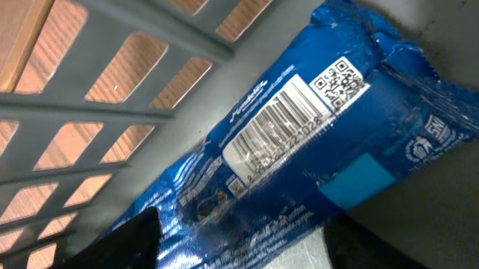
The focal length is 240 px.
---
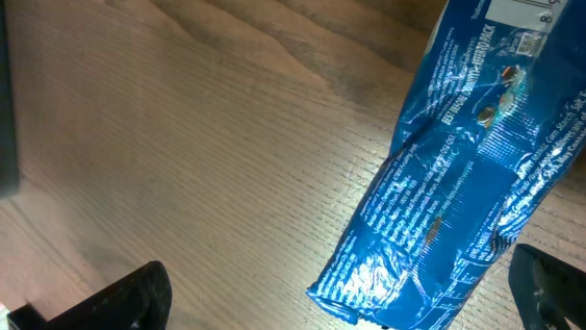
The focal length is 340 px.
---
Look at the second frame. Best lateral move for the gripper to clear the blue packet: left.
